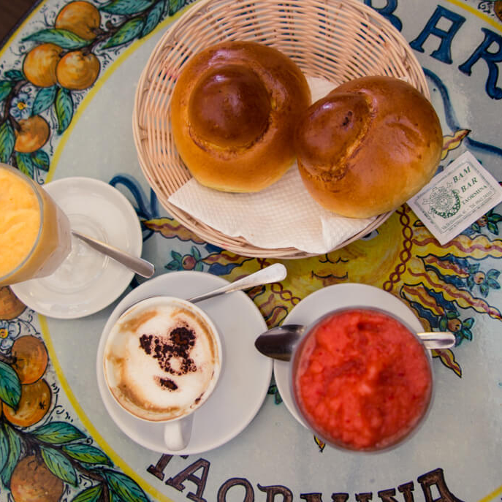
Question: Figure out the length of the metal spoon at <294, 333>.
Answer: approximately 14.9 centimetres

Question: Please tell me the depth of the cappuccino cup as seen from the camera.
Answer: approximately 46.7 centimetres

Question: Grasp planning: width of the white saucer at <232, 376>?
Answer: approximately 14.2 centimetres

Question: Could you tell me whether the white paper napkin would fit into a gap 30 centimetres wide? Write 1 for yes and 0 for no.
Answer: 1

Question: Edge to edge, how wide is the cappuccino cup?
Answer: approximately 8.9 centimetres

Question: Hey, how wide's the metal spoon at <294, 333>?
Answer: approximately 2.7 centimetres

Question: What's the as-the-crow-flies distance from the metal spoon at <294, 333> to the cappuccino cup at <163, 364>?
Answer: approximately 10.4 centimetres

